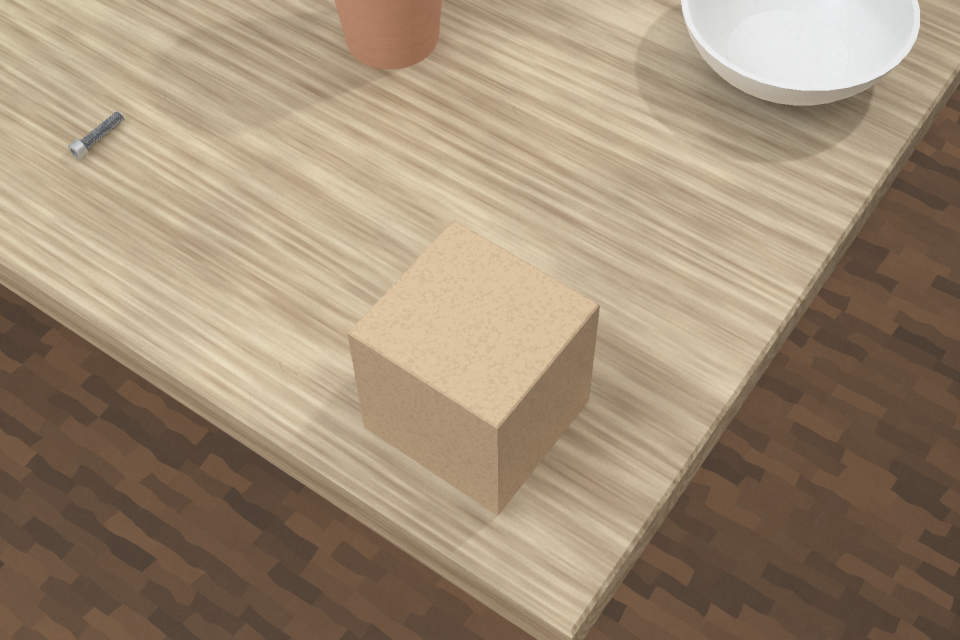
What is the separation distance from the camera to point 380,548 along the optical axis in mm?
1305

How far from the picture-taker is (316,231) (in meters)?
0.629

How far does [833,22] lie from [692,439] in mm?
265

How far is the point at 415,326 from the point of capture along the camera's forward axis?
19.95 inches

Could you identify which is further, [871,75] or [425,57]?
[425,57]

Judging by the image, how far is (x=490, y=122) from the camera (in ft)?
2.186

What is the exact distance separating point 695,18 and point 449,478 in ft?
0.929

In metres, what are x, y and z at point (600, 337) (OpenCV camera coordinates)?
(0.055, 0.008, 0.594)

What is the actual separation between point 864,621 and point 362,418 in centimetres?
84.9

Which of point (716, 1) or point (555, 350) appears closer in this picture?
point (555, 350)

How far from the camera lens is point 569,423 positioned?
0.566m

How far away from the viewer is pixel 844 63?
0.680 m

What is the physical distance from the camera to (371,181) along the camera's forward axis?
64.6 centimetres

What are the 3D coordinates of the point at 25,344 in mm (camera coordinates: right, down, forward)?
(-502, 27, 1443)

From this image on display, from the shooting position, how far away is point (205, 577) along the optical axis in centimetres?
129.0

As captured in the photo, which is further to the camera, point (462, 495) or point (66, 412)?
point (66, 412)

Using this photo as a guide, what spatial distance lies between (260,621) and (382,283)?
2.430ft

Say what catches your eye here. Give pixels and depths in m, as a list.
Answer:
- bowl (802, 44): 0.689 m
